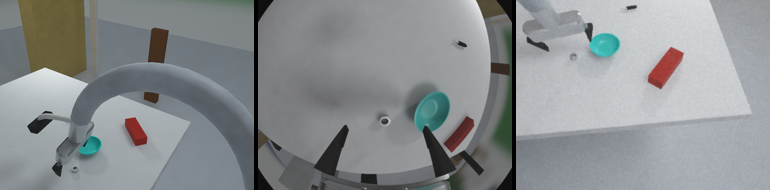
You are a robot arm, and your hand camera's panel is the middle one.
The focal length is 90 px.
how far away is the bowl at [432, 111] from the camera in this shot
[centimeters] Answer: 17.1 cm
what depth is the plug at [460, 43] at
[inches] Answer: 5.4 in
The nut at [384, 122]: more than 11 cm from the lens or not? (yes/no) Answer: yes
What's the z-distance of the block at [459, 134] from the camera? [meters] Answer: 0.188 m
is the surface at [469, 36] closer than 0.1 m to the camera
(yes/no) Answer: no
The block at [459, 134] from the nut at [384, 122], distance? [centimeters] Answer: 23.3 cm
